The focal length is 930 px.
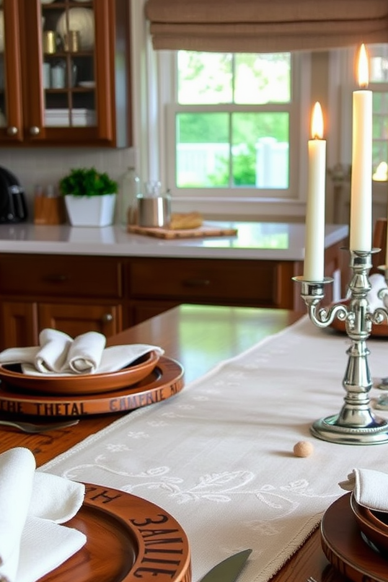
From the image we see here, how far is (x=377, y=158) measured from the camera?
4158 millimetres

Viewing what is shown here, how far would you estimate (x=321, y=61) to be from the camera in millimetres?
4130

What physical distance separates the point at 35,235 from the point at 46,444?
2.59 meters

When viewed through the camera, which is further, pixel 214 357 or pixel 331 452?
pixel 214 357

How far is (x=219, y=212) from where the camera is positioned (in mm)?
4357

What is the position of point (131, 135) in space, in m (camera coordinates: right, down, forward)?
(-0.28, -0.70, 4.23)

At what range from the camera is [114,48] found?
3.98 meters

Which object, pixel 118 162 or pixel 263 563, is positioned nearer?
pixel 263 563

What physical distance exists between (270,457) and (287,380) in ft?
1.38

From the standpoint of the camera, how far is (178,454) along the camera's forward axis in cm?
123

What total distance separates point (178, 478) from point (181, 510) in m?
0.10

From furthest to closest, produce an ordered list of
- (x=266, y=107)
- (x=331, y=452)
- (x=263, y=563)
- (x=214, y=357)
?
(x=266, y=107)
(x=214, y=357)
(x=331, y=452)
(x=263, y=563)

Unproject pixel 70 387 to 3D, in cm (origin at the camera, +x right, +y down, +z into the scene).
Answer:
(-19, 15, 144)

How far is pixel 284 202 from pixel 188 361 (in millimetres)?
2584

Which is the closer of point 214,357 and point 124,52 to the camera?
point 214,357

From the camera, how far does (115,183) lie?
423cm

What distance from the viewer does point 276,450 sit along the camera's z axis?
4.10ft

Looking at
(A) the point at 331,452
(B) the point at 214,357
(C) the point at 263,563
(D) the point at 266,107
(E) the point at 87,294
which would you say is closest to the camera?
(C) the point at 263,563

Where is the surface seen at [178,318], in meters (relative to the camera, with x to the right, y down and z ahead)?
(-0.04, 0.06, 2.19)

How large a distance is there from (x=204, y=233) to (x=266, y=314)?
1.49m

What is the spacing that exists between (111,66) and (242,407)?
2.79 metres

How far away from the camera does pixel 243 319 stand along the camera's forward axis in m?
2.17

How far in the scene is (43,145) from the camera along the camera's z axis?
4088 mm
